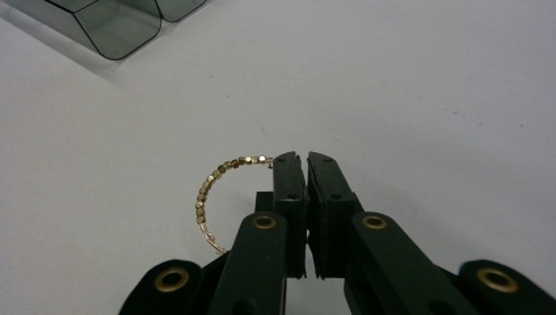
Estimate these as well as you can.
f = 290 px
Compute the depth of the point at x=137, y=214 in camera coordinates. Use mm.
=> 149 mm
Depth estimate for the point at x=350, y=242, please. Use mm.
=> 71 mm
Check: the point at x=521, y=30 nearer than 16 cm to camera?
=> no
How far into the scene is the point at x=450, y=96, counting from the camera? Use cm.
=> 18.2 cm
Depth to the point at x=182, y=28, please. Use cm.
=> 24.6 cm
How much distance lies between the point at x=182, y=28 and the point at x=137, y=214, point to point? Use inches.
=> 6.8 in
